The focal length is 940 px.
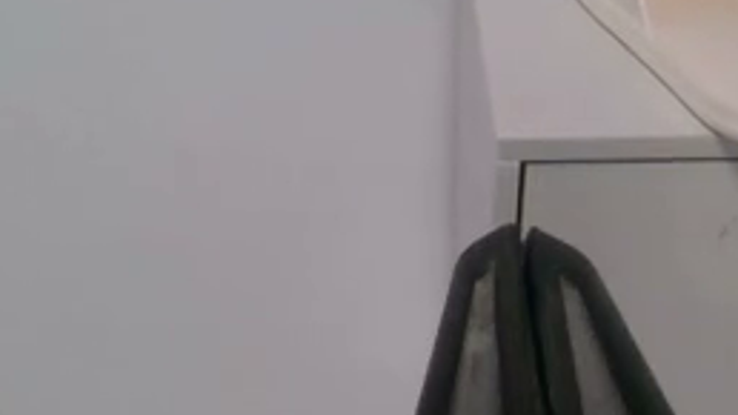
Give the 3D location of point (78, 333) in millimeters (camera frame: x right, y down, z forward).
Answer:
(-206, 91, 677)

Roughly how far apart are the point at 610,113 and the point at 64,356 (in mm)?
503

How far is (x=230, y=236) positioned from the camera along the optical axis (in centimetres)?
62.9

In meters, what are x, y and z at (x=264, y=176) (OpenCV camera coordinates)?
(-0.065, -0.019, 0.604)

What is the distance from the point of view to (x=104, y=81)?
22.41 inches

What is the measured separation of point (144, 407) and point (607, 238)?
0.49 m

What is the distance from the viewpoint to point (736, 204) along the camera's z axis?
0.32 meters

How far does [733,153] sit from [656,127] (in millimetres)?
28

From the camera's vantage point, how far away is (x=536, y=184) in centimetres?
31.0

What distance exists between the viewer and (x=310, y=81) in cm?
56.8

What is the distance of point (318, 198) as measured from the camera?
61.1cm

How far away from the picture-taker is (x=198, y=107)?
0.58m

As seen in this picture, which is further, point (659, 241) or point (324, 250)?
point (324, 250)

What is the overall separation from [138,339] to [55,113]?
0.18 m

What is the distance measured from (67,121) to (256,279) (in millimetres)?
157

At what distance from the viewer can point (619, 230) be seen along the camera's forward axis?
0.32m

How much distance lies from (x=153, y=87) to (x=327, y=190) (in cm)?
12.2

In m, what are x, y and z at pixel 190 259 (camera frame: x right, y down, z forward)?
(-0.120, 0.036, 0.640)

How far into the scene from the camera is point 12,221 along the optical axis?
62.4cm

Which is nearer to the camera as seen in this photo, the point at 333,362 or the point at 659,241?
the point at 659,241
